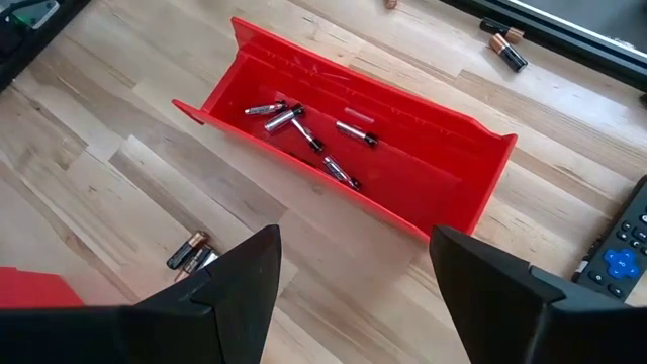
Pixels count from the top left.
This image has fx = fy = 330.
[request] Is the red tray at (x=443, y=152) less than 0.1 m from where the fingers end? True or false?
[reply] false
